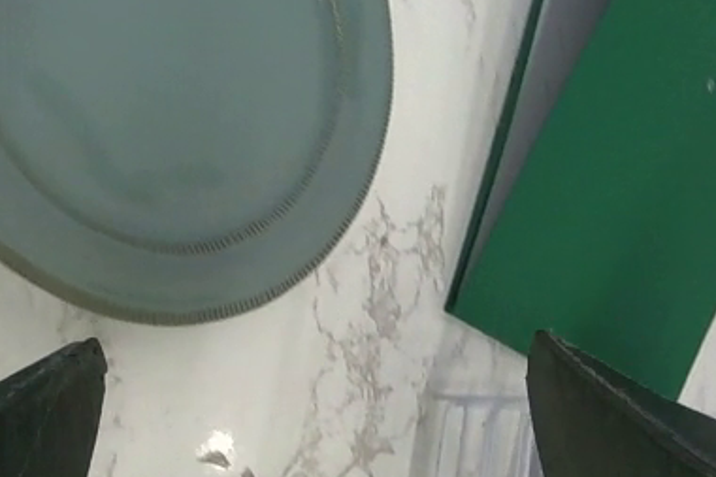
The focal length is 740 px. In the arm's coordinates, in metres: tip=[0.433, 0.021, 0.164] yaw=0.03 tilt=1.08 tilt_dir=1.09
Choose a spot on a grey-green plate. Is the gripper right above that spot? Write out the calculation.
Grey-green plate: pixel (127, 4)
Spot straight below the gripper: (33, 317)
Error right in the image ≈ 0.035 m
Error up in the image ≈ 0.118 m
Image right, in the arm's axes = (cos(yaw), sin(yaw)) = (cos(0.03), sin(0.03)) = (1.000, 0.030)
Image up, in the arm's axes = (-sin(yaw), cos(yaw)) = (-0.030, 1.000)
Move = error right × image right + error up × image up = 0.035 × (1.000, 0.030) + 0.118 × (-0.030, 1.000) = (0.031, 0.119) m
Goal = tip + move = (0.433, 0.021) + (0.031, 0.119) = (0.464, 0.140) m
Distance to move = √(0.031² + 0.119²) = 0.123 m
Lined up (within 0.02 m)? 0.123 ≥ 0.02, so no
